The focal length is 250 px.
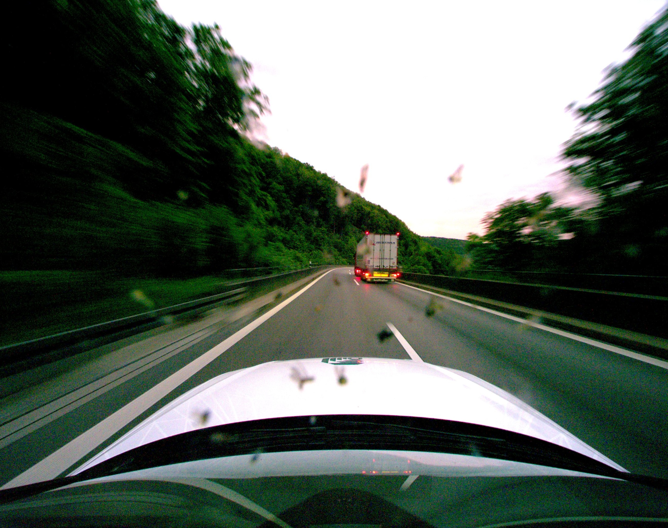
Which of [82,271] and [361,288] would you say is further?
[361,288]

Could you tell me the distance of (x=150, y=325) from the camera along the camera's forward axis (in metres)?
4.18

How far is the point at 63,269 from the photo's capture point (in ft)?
20.5

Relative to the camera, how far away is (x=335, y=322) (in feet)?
21.6

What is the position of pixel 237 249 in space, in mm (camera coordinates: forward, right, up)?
(16734, -6793, 827)

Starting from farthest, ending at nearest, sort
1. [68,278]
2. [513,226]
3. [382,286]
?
[513,226] → [382,286] → [68,278]

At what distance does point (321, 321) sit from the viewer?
6.59 meters

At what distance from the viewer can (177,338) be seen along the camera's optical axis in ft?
16.4

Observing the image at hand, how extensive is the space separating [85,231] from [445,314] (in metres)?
10.4

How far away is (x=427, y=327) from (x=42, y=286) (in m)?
8.21

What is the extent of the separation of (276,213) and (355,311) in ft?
209

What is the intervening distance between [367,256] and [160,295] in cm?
1340

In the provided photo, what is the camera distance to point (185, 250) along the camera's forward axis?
10302mm

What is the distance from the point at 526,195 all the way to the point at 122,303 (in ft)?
107

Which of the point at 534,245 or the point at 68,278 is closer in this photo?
the point at 68,278

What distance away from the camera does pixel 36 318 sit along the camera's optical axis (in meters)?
4.50

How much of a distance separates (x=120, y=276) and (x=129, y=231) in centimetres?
176

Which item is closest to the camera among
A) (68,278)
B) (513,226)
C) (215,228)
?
(68,278)

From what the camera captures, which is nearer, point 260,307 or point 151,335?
point 151,335

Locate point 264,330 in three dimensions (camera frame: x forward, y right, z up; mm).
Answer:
(5725, -1706, -1546)

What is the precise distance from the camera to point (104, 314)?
16.3 feet

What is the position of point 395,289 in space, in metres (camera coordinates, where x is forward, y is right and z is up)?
(15.20, 3.48, -1.61)

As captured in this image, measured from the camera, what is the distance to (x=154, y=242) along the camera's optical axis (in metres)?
9.73
